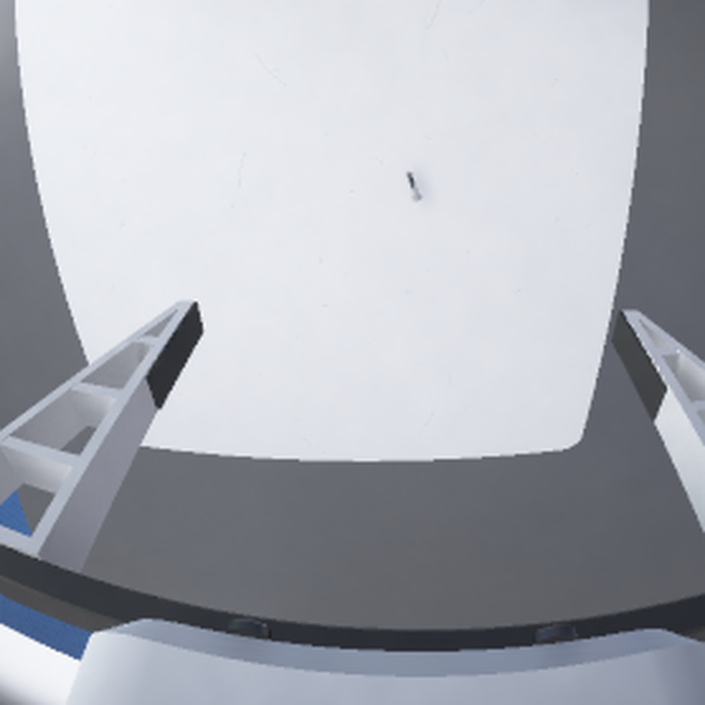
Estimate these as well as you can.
### How distant is the surface at (660, 21) from the surface at (41, 224) in millimetres? A rough figure will do. Leave out the unit.
391

### So how far away from us is the surface at (41, 224) in this picture in millimetres? A rough figure will do. Leave out the unit.
294

### Which is nearer in depth, the surface at (46, 181) or the surface at (660, 21)?
surface at (660, 21)

### What's the depth of the surface at (368, 356) in this frame in millimetres? A rough figure will do. Leave out the unit.
328

